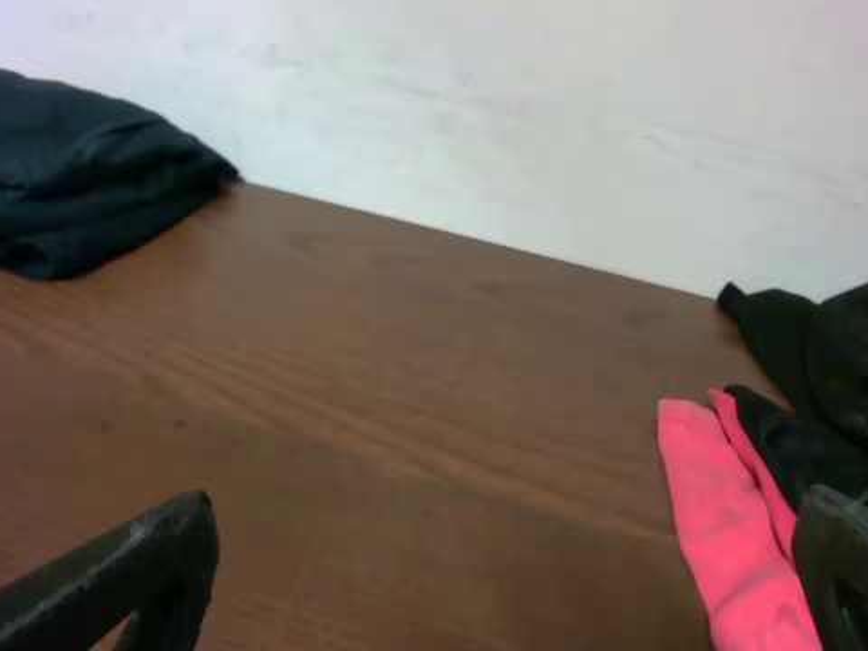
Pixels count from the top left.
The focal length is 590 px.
Prompt: How far is the red-pink garment seen at 742,568 from me, looking through this camera in centimetres? Roughly is fine. Answer in a sentence.
Response: It's 30 centimeters away.

Prompt: In the wrist cam, what up/down offset separates the end effector's pointing axis from the red-pink garment seen at 742,568 in centimetres? Roughly is fine. Answer in a sentence.
Response: Move 17 centimeters down.

Prompt: L/R offset to the red-pink garment seen at 742,568 from the tips in centimetres? Roughly is fine. Tell me briefly.
Response: Something like 12 centimeters right.

